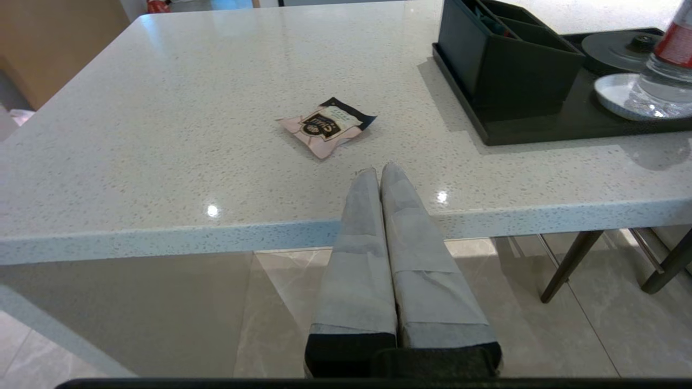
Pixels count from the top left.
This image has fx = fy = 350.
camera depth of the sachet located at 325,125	389 mm
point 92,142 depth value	391 mm
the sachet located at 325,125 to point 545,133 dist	236 mm
